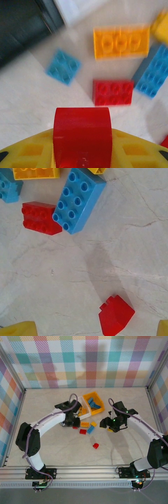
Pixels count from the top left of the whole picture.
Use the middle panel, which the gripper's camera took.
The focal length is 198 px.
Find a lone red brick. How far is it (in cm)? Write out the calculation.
Pixel: (116, 316)
Endpoints: (101, 328), (126, 303)
Apparent size = sqrt((126 - 101)**2 + (328 - 303)**2) = 35 px
Actual size ~ 4.1 cm
Depth = focal length * actual size / apparent size = 198 * 4.1 / 35 = 23.2 cm
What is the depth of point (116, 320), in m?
0.209
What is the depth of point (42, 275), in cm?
30.2
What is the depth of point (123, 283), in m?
0.224
